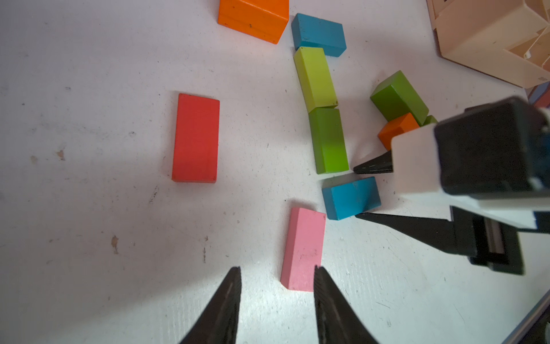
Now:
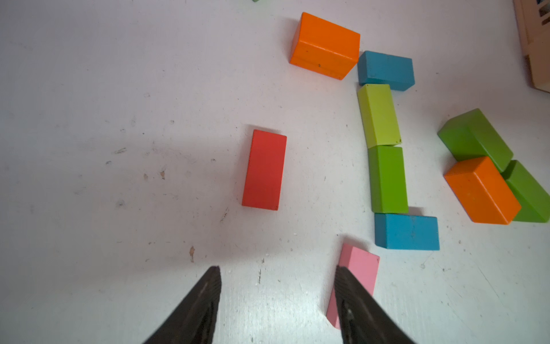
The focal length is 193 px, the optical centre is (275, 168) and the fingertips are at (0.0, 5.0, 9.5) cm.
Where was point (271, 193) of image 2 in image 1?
[207, 164]
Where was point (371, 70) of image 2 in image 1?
[305, 32]
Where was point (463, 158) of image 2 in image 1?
[392, 117]
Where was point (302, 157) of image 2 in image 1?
[241, 125]
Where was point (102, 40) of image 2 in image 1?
out of view
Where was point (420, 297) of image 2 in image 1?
[365, 247]
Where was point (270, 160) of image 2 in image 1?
[202, 127]
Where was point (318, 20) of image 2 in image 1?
out of view
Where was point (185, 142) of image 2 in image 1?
[91, 114]
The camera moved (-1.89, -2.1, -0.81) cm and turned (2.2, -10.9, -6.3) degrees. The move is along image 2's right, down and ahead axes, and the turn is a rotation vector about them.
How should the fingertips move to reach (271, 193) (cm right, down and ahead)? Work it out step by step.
Match in image 1: (207, 164)
Lens distortion: small
Corrected for the turn = (207, 164) rotated by (-2.2, 10.9, 6.3) degrees = (246, 166)
Disparity in y = 166 - 193 = -27 px
Pixels from centre = 166 - 168 = -2 px
Depth = (focal length * move down - pixels from centre * move ahead) / disparity = (193 * (-2.1) - (-2) * (-0.81)) / (-27) = (-405.3 - 1.62) / (-27) = -406.92 / (-27) = 15.1 cm
Right of the camera: about -0.3 cm
Down from the camera: about 1.8 cm
From the fingertips = (right, down, depth) - fingertips = (-0.3, 1.8, 15.1) - (0.0, 5.0, 9.5) = (-0.3, -3.2, 5.6) cm
Between the fingers? no
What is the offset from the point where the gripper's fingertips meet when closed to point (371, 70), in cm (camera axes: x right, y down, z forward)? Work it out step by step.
Match in image 1: (305, 32)
Lens distortion: small, but non-square pixels can throw off triangulation
Depth by eye: about 19.9 cm
Right of the camera: about 9.9 cm
Down from the camera: about -9.6 cm
From the fingertips = (right, down, depth) - fingertips = (9.9, -9.6, 19.9) - (0.0, 5.0, 9.5) = (9.9, -14.6, 10.4) cm
Between the fingers? no
